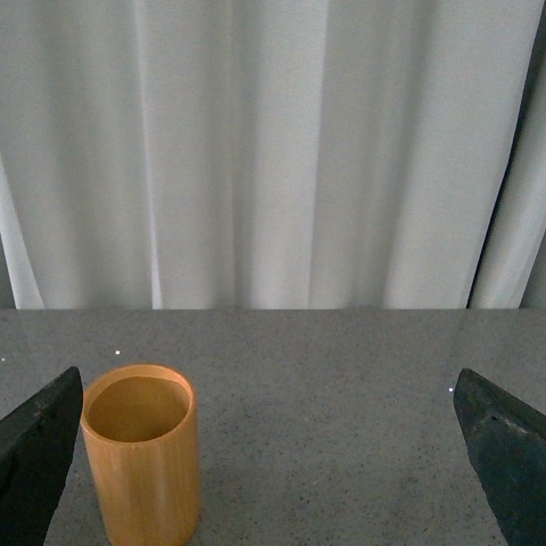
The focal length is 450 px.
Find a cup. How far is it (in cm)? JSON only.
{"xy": [139, 408], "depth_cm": 36.4}
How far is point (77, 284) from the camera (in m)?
0.654
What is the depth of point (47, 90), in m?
0.515
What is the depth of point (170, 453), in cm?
30.0
